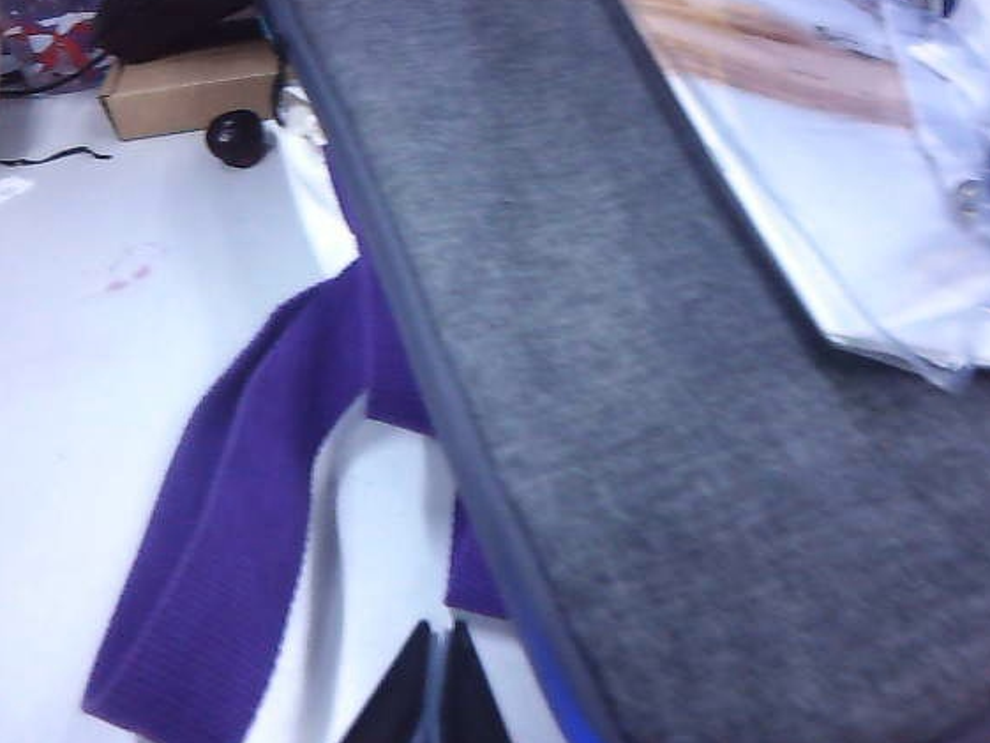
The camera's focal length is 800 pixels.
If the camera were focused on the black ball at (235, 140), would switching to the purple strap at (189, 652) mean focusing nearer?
yes

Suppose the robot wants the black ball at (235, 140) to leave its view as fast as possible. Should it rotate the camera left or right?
right

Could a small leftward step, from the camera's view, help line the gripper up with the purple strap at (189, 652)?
yes

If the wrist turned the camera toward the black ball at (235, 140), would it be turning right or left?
left

